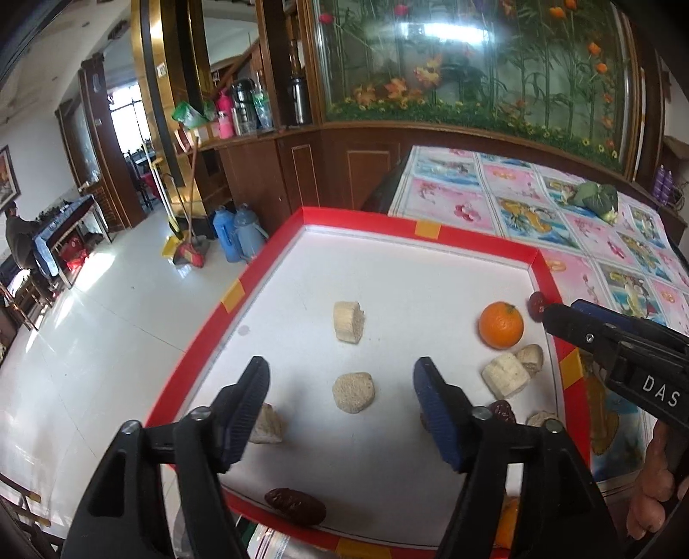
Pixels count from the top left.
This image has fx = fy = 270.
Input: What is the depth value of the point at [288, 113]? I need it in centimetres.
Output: Its depth is about 125.0 centimetres.
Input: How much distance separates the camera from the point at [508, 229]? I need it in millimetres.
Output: Close to 302 millimetres.
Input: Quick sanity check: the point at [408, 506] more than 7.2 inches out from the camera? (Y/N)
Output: N
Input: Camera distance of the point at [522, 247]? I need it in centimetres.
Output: It's about 22.4 centimetres away.
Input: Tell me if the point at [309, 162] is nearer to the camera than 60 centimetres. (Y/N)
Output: N
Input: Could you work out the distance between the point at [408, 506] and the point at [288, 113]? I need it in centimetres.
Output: Straight line: 164.4 centimetres.
